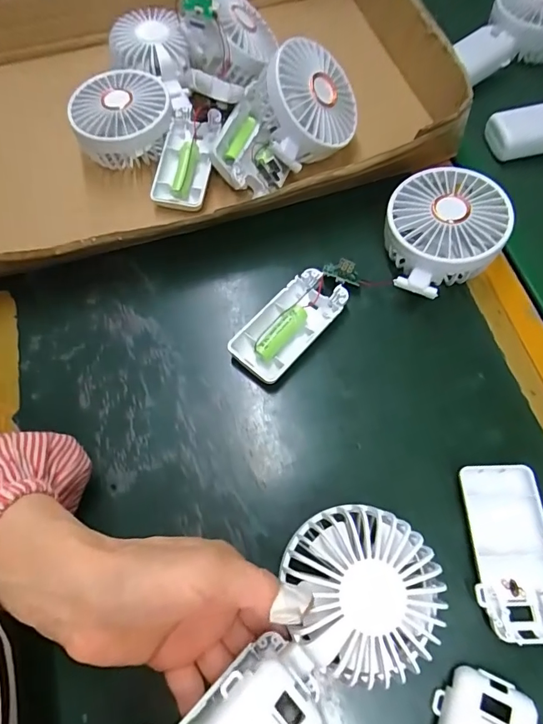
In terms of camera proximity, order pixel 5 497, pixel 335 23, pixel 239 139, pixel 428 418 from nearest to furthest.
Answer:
pixel 5 497 < pixel 428 418 < pixel 239 139 < pixel 335 23

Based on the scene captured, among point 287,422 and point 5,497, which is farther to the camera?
point 287,422

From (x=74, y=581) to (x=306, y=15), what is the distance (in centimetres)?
62.6

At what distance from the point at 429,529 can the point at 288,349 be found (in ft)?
0.489

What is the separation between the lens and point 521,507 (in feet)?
0.882

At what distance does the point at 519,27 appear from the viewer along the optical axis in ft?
1.455

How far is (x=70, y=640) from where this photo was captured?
7.84 inches

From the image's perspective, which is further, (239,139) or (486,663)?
(239,139)

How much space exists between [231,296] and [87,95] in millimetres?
226

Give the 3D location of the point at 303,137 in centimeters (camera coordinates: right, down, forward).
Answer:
(2.5, -17.7, 35.0)

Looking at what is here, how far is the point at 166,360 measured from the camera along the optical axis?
1.075 ft

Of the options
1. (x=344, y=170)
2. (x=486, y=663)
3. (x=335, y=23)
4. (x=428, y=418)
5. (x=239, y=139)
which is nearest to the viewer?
(x=486, y=663)

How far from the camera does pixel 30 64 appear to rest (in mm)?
490

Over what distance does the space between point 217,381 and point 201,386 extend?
12 mm

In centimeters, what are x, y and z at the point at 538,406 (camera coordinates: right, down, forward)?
(18.1, 3.0, 30.0)

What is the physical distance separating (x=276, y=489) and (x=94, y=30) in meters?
0.531

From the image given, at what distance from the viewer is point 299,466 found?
0.293m

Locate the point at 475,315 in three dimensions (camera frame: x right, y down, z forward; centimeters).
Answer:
(15.4, -3.5, 33.5)

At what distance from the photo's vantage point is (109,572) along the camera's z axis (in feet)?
0.634

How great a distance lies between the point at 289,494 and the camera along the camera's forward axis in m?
0.286

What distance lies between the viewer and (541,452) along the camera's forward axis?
0.948 feet

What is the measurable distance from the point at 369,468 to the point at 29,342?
0.268 meters

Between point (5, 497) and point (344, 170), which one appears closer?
point (5, 497)
